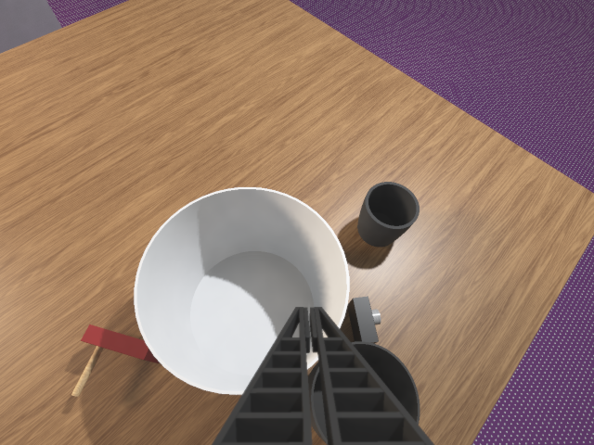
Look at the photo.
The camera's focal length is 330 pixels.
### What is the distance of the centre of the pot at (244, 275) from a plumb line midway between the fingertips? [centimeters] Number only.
10

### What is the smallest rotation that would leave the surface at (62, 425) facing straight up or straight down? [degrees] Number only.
0

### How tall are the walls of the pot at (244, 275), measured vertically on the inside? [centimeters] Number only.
15

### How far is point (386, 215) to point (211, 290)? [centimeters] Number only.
32

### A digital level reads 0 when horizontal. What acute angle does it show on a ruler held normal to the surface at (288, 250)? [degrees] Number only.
12

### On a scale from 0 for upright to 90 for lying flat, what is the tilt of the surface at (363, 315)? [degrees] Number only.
90

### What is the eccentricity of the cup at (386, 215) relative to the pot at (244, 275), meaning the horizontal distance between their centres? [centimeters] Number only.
25

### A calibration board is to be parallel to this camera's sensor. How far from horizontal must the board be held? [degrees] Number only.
28

